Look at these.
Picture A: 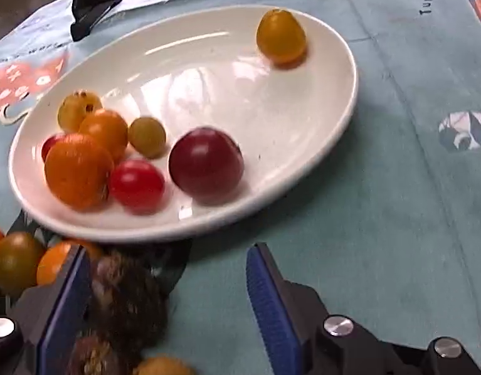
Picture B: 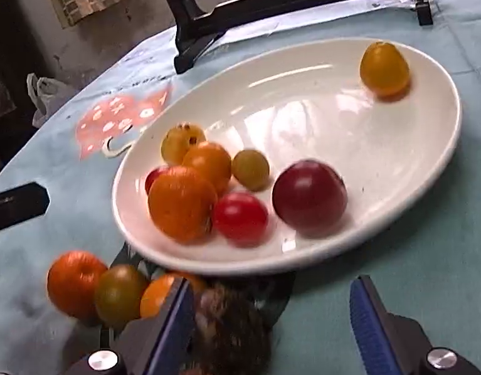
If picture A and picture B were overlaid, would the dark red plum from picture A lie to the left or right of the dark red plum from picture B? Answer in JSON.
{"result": "left"}
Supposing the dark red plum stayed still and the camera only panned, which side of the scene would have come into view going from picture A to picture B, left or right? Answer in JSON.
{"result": "left"}
